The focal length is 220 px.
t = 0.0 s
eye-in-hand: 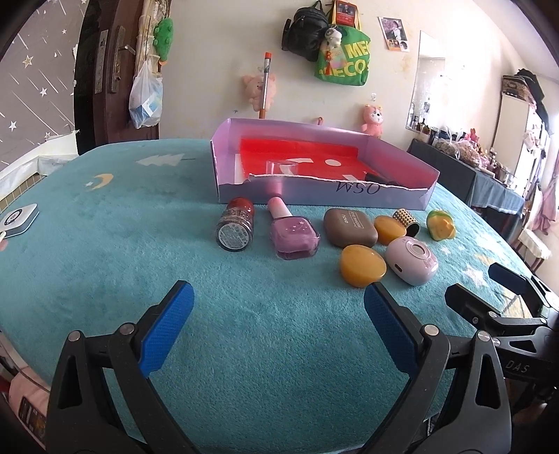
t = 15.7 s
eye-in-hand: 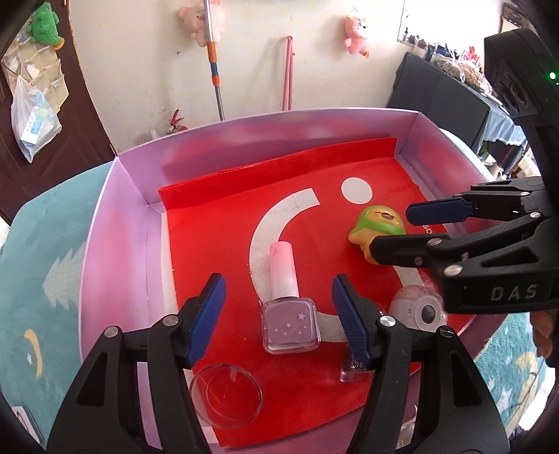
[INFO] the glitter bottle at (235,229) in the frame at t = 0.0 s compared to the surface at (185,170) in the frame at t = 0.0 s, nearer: The glitter bottle at (235,229) in the frame at t = 0.0 s
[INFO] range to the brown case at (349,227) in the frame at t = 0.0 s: 7 inches
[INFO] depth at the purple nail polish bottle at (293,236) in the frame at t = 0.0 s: 6 inches
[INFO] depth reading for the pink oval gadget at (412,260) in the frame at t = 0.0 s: 6 inches
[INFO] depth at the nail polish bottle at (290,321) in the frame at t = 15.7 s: 5 inches
